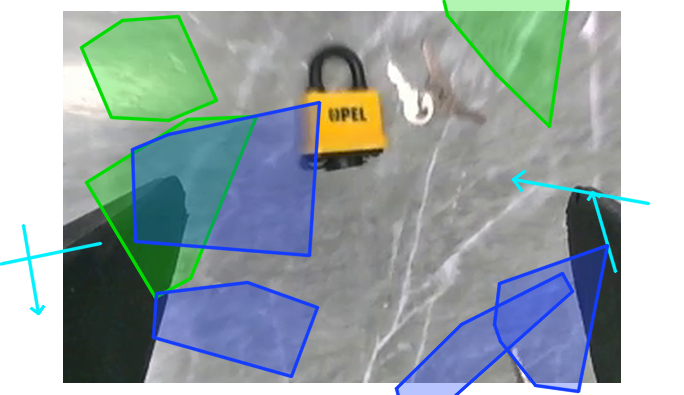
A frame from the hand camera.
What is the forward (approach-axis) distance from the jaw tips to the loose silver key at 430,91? 20 cm
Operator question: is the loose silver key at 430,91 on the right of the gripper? yes
